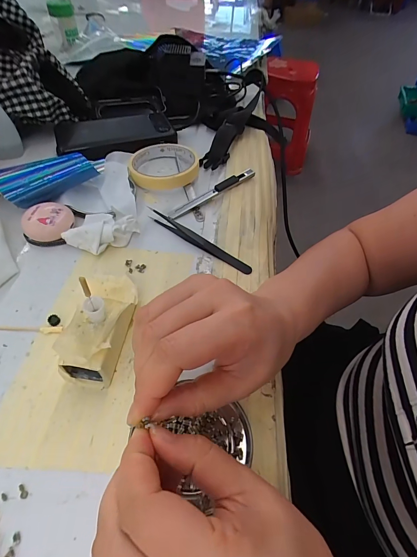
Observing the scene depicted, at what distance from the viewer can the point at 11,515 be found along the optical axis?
0.586 feet

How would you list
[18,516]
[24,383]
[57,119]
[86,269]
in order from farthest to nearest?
[57,119] > [86,269] > [24,383] > [18,516]

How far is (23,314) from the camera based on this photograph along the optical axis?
260 mm

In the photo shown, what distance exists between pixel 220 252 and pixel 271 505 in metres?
0.218

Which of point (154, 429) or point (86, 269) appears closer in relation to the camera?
point (154, 429)

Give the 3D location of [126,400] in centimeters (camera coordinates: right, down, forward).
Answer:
(-6.0, 8.9, 22.3)

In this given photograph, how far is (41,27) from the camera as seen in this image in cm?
76.9

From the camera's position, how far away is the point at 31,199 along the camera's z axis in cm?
32.5

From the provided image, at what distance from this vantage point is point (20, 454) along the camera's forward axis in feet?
0.647

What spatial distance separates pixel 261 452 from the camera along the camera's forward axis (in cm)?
20.6

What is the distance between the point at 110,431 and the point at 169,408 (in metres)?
0.080

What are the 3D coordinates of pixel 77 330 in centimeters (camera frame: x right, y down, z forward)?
(-9.4, 3.7, 21.9)

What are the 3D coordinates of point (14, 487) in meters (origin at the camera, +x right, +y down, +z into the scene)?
(-0.119, 0.128, 0.187)

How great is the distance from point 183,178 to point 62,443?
0.289 meters

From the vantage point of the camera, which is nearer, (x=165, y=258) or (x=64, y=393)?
(x=64, y=393)

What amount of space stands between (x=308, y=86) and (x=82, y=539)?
1.887m

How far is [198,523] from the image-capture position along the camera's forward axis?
114 mm

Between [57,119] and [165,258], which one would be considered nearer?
[165,258]

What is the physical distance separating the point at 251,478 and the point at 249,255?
207 mm

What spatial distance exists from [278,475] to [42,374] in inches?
7.20

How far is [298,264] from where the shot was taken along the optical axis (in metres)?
0.314

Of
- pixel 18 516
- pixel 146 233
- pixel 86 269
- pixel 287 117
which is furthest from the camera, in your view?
pixel 287 117

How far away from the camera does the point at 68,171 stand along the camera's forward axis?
31.7cm
